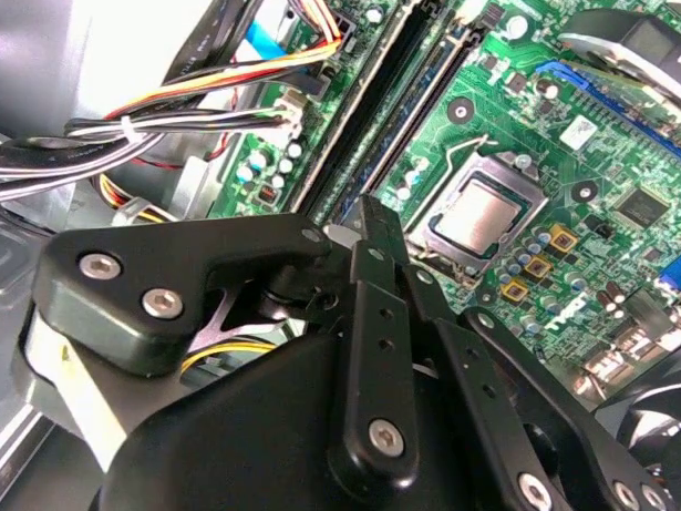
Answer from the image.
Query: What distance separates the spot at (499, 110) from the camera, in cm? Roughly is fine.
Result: around 20 cm
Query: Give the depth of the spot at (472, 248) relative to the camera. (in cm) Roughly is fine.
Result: around 23 cm
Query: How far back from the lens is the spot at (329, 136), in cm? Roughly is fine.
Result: around 20 cm
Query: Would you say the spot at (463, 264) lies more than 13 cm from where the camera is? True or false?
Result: true
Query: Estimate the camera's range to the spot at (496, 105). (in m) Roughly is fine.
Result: around 0.19 m
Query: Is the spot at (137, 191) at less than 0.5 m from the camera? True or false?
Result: true
